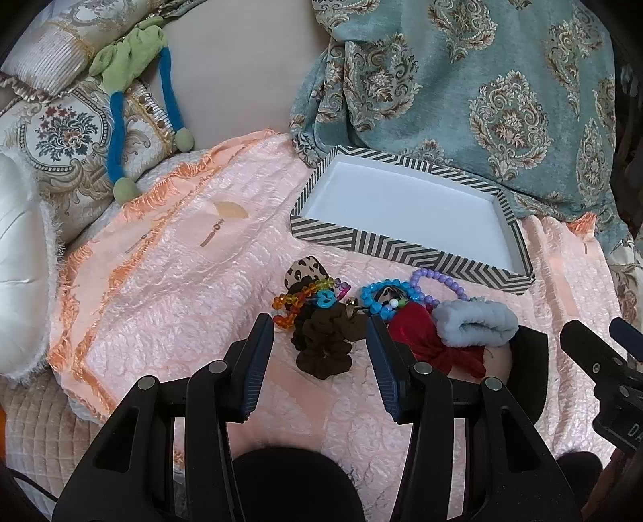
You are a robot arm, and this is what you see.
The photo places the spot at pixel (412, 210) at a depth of 35.5 cm.
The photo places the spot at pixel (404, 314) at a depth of 20.5 cm.
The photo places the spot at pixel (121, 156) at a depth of 39.9 cm.
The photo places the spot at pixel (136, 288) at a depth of 24.5 cm.
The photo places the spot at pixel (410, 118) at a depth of 40.4 cm.
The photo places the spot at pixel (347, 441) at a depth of 15.9 cm.
